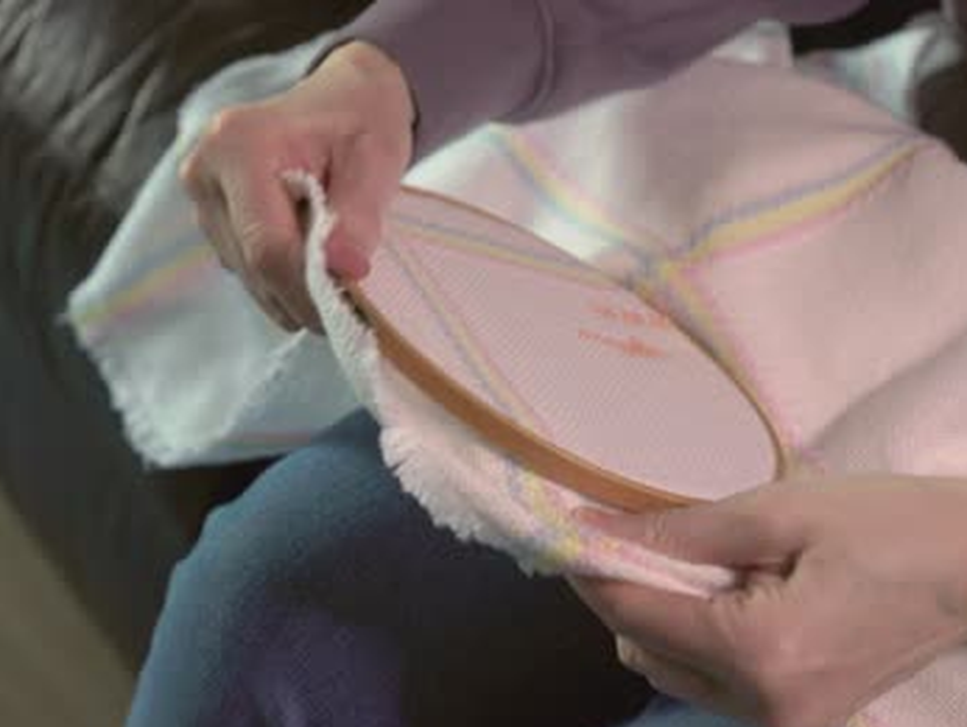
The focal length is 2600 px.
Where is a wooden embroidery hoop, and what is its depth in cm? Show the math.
Position in the image: (512, 429)
Opposite edges: (345, 294), (702, 501)
Size in the image = √((702 - 345)² + (501 - 294)²) = 413 px
Physical size ≈ 16.5 cm
Distance from the camera = focal length × physical size / size in the image = 2600 × 16.5 / 413 = 103.9 cm
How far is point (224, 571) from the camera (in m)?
1.332
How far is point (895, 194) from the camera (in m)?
1.316
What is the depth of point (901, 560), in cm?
110.1
